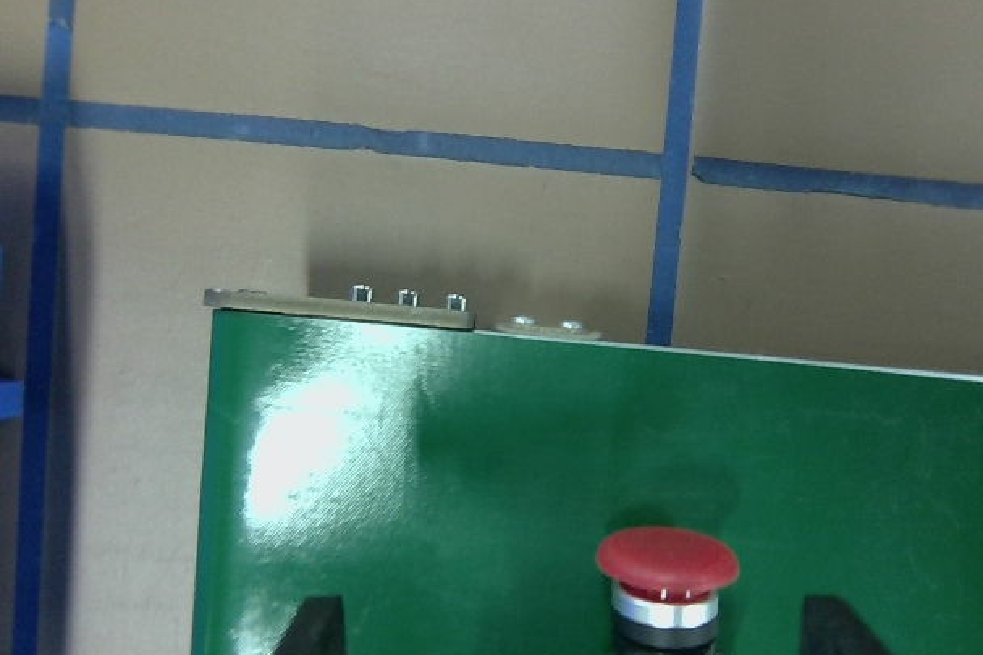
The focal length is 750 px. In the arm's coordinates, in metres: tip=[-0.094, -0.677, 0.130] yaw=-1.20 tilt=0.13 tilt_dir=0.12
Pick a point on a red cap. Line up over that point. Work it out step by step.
Red cap: pixel (666, 565)
Going straight down, the gripper lands at: (557, 533)
Offset right in the image ≈ 0.030 m
Offset up in the image ≈ -0.006 m
Image right, in the arm's axes = (cos(yaw), sin(yaw)) = (cos(-1.20), sin(-1.20)) = (0.362, -0.932)
Image up, in the arm's axes = (-sin(yaw), cos(yaw)) = (0.932, 0.362)
Move = offset right · image right + offset up · image up = 0.030 · (0.362, -0.932) + (-0.006) · (0.932, 0.362) = (0.005, -0.030) m
New position = tip + move = (-0.094, -0.677) + (0.005, -0.030) = (-0.089, -0.707) m
Length of the move = √(0.005² + (-0.030)²) = 0.030 m
Already lined up (within 0.02 m)? 0.030 ≥ 0.02, so no
